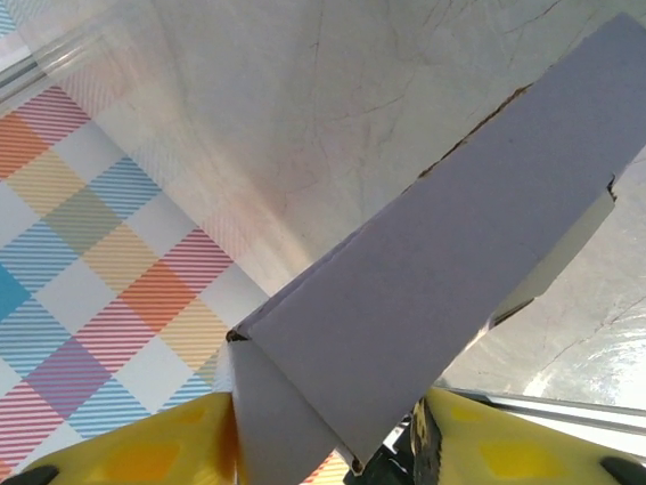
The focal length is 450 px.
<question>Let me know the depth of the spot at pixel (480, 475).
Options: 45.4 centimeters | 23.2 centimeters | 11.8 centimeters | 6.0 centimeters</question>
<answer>6.0 centimeters</answer>
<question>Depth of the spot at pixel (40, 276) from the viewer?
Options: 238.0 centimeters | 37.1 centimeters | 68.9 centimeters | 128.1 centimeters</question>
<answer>68.9 centimeters</answer>
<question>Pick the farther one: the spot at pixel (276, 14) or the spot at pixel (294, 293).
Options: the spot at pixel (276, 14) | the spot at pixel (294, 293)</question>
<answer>the spot at pixel (276, 14)</answer>
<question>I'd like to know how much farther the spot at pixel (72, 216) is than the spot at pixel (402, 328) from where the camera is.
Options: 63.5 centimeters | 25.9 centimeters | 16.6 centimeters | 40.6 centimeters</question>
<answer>63.5 centimeters</answer>
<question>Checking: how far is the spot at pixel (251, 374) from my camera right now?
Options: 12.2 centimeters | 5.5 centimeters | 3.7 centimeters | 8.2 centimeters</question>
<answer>8.2 centimeters</answer>
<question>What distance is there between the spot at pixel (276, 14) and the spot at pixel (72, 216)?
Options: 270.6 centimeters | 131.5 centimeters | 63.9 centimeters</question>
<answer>63.9 centimeters</answer>
